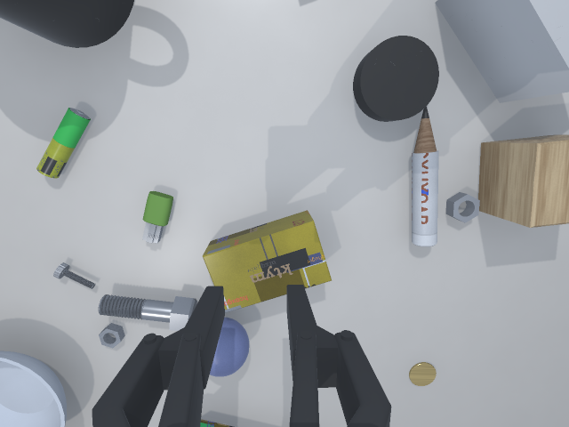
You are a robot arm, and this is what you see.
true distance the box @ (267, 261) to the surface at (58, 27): 7 inches
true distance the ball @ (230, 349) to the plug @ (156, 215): 4 inches
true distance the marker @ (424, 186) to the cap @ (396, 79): 3 inches
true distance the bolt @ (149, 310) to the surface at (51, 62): 7 inches
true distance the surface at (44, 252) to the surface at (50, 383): 4 inches
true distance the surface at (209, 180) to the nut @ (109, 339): 6 inches
